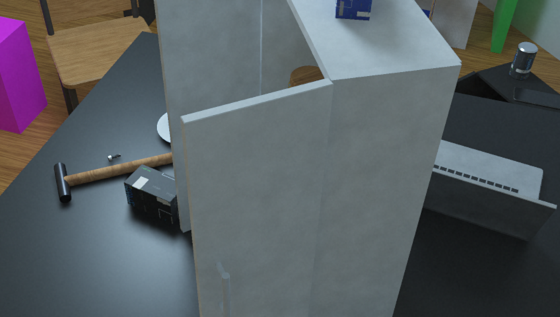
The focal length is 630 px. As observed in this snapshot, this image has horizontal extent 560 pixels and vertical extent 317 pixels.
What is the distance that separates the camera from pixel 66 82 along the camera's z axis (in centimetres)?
252.3

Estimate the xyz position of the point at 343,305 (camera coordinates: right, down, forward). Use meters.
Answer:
(0.111, 0.257, 1.103)

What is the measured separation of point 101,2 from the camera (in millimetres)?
2782

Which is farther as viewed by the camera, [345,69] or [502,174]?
[502,174]

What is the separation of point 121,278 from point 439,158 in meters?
0.809

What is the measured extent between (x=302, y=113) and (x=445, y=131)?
99.1 centimetres

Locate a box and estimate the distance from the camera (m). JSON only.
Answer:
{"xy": [152, 193], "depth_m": 1.366}

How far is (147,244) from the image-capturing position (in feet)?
4.445

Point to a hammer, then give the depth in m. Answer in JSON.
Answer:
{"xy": [101, 173], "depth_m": 1.475}

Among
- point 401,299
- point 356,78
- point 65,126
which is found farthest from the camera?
point 65,126

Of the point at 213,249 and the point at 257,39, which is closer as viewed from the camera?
the point at 213,249

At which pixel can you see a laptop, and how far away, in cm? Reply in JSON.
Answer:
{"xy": [485, 197], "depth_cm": 126.7}

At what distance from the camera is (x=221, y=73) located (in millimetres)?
1151

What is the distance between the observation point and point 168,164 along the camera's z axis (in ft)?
5.034

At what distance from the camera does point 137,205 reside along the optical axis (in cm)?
142.0

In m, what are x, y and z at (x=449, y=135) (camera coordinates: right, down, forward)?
(0.442, -0.059, 1.647)

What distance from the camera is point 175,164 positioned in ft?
4.052

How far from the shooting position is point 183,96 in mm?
1139

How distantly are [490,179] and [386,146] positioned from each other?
756 millimetres

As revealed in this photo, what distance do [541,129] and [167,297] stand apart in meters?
1.069
